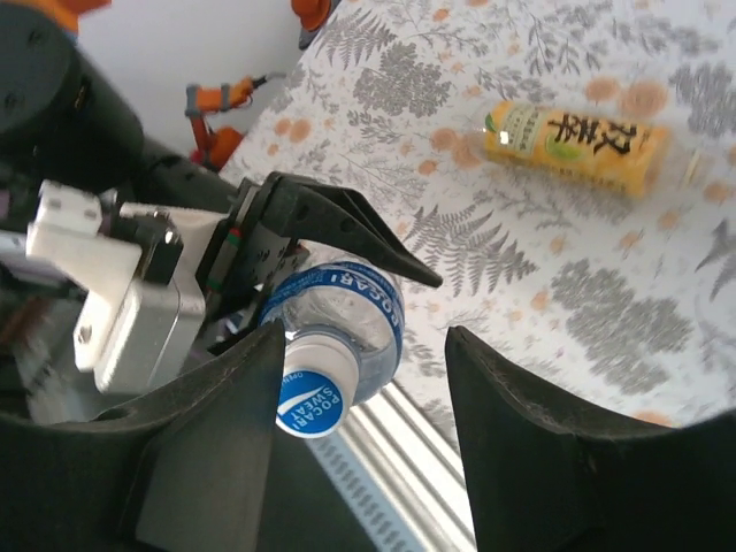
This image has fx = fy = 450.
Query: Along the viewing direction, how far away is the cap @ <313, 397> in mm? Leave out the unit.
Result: 153
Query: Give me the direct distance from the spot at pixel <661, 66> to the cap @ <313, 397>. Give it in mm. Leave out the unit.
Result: 484
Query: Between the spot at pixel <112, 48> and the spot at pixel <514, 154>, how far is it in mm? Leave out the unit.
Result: 560
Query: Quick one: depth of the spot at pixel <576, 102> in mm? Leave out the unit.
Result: 473
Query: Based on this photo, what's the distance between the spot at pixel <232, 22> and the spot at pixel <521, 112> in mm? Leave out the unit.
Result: 501
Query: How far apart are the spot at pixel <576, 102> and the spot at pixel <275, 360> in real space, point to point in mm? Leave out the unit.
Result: 468
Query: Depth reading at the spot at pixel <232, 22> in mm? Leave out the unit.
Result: 696
